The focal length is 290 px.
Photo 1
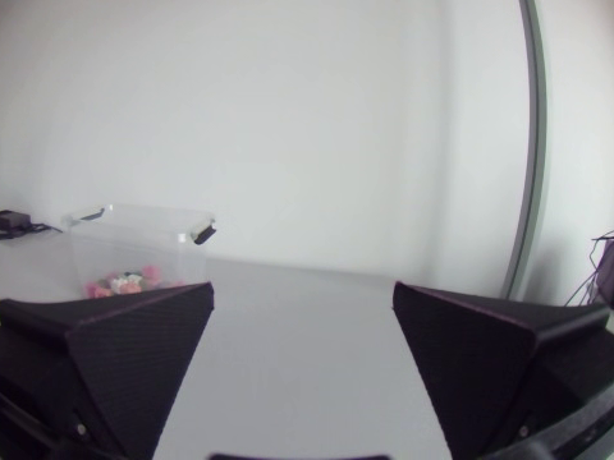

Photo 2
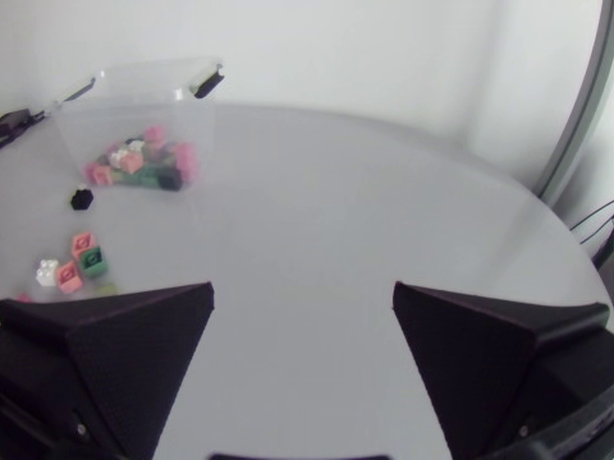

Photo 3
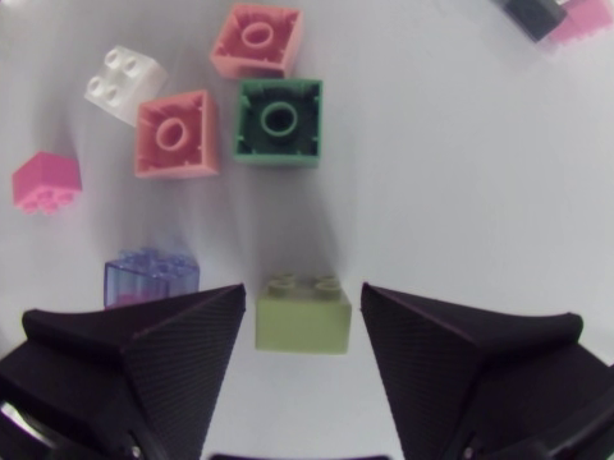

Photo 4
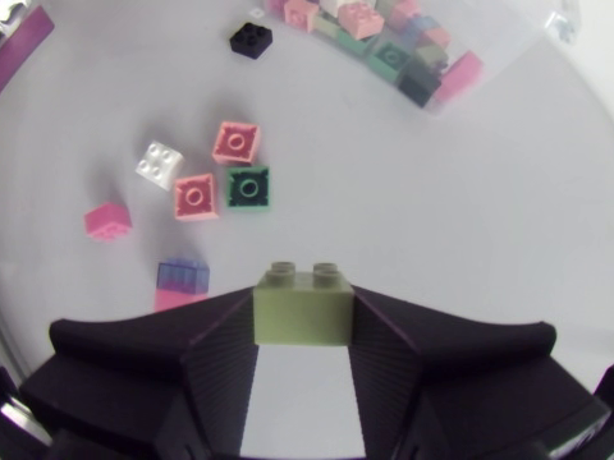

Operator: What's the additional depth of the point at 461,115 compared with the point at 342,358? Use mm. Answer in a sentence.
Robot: The additional distance from the camera to the point at 461,115, beyond the point at 342,358, is 36 millimetres.
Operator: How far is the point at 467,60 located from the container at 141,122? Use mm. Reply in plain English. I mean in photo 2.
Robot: Straight-line distance, the point at 467,60 to the container at 141,122: 712 millimetres.
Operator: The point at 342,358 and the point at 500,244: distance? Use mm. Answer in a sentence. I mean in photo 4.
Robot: The actual distance between the point at 342,358 and the point at 500,244 is close to 180 millimetres.
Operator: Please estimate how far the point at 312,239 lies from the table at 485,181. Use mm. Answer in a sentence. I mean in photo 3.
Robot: The Euclidean distance from the point at 312,239 to the table at 485,181 measures 89 millimetres.
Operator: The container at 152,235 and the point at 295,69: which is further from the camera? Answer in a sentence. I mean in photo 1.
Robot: Seen from the camera, of the container at 152,235 and the point at 295,69 the further one is the point at 295,69.
